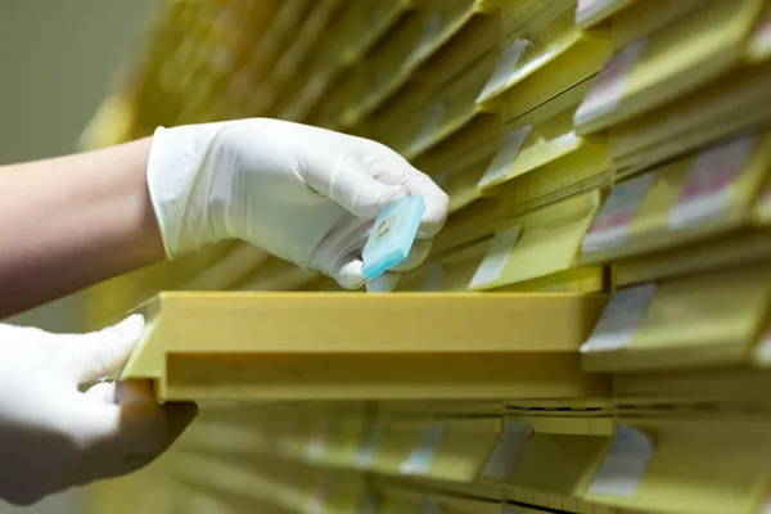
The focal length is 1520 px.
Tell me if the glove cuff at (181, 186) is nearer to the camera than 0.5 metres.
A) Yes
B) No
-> B
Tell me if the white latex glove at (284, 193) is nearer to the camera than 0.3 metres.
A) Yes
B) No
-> B
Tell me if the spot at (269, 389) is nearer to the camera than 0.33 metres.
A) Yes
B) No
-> B
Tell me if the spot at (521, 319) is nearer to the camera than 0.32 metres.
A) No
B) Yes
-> A
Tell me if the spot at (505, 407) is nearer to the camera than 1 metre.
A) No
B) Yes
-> B
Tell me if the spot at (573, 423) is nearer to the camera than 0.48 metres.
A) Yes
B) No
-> B
